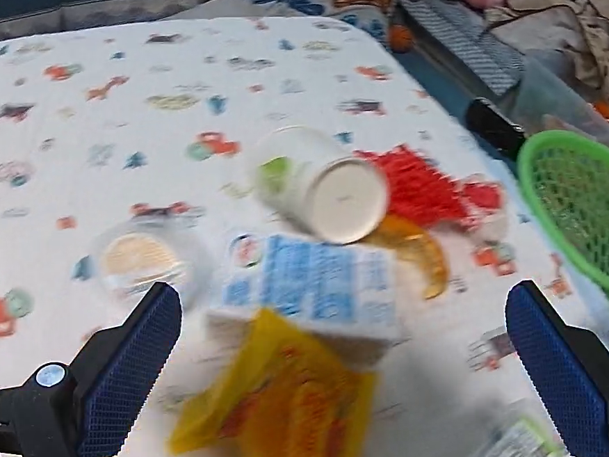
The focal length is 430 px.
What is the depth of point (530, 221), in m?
0.377
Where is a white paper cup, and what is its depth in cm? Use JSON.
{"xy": [315, 183], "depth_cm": 24.4}
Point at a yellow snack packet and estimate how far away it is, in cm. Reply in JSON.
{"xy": [293, 406], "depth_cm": 17.9}
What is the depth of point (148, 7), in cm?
111.2
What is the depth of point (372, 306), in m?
0.232
